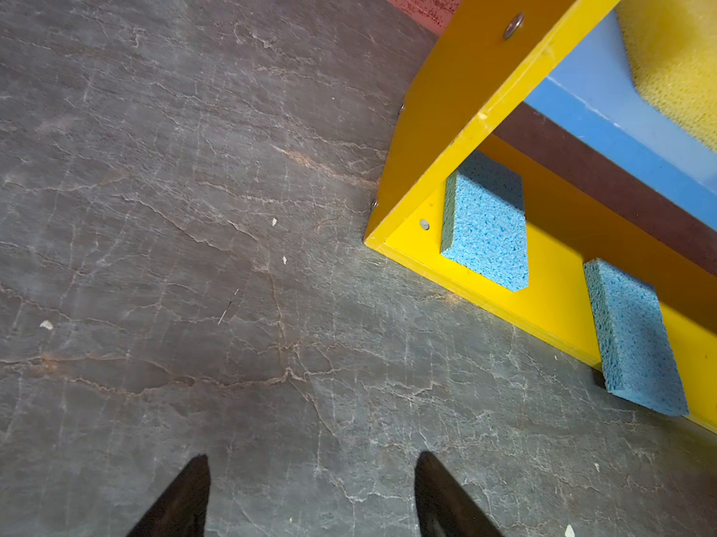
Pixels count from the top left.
| the yellow sponge near <696, 77> separation from fingertips | 9.2 in. |
| the blue sponge near <638, 362> forward distance from tips along the approach axis | 6.1 in. |
| the blue sponge near <638, 362> lateral displacement from the jaws | Right 11.0 in. |
